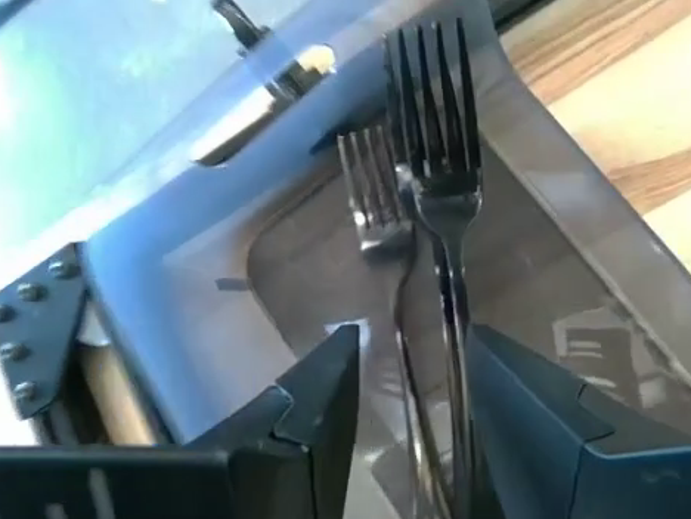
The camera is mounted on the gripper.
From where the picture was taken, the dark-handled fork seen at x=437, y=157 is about 6.5 inches away.
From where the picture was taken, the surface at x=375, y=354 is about 8.0 inches away.
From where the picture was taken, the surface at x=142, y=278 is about 8.9 inches away.
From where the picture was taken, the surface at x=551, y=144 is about 7.6 inches away.
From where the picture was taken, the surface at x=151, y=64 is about 9.9 inches away.
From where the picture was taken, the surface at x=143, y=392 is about 8.4 inches away.
